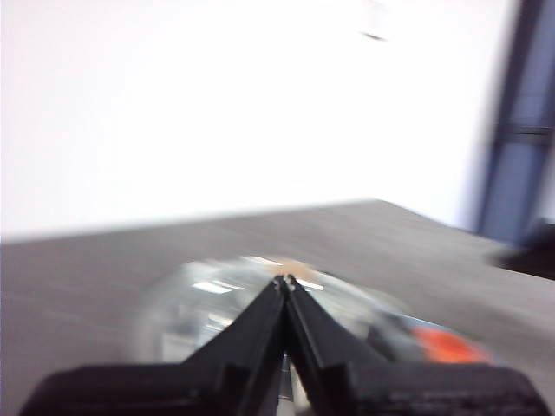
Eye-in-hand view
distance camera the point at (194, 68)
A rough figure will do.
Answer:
784mm
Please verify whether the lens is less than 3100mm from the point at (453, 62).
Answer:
Yes
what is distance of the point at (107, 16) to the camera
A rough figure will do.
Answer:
666mm
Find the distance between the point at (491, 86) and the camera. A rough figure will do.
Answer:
1403mm
